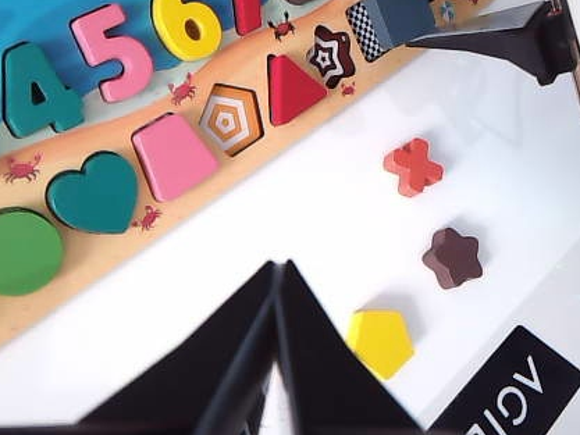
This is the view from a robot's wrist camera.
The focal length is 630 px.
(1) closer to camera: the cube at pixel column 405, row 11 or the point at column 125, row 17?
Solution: point at column 125, row 17
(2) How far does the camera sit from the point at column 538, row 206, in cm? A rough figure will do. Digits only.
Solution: 41
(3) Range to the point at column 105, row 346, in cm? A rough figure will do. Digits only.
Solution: 28
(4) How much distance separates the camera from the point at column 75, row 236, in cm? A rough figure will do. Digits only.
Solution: 27
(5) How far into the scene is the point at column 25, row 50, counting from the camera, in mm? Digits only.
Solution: 254
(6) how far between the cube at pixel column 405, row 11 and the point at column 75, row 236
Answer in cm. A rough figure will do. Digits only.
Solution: 20
